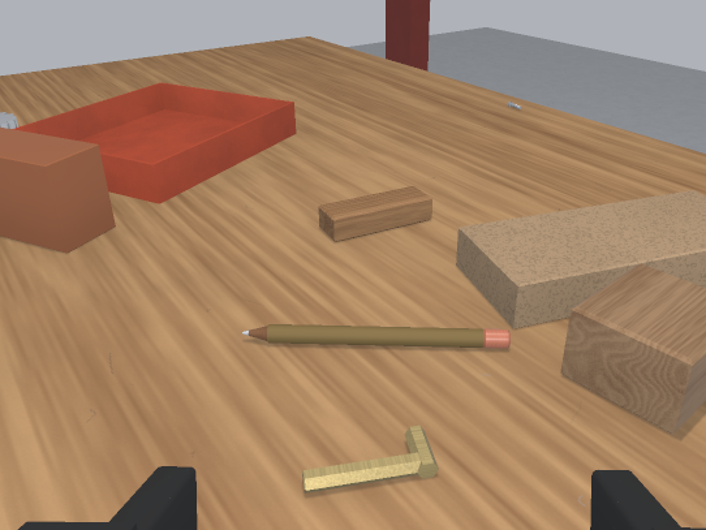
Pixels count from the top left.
**Which has the lower depth value, the block @ (654, 344) or the pen @ (382, 336)?**
the block

**Find the distance between the box @ (603, 248) and the camera.**
32cm

**which is nearer, the hex key @ (377, 466) or the tray @ (169, 130)**
the hex key

**I'm trying to figure out if the spot at (289, 242) or the spot at (271, 166) is closer to the camera. Which?**
the spot at (289, 242)

**the camera and the spot at (276, 207) less than 30cm apart? Reply YES or NO.**
NO

**Which is the closer of the two, the spot at (369, 78) or the spot at (601, 432)?**
the spot at (601, 432)

**Estimate the camera's range to the spot at (404, 409).**
26cm

**Quick one: depth of the spot at (404, 149)?**
51cm

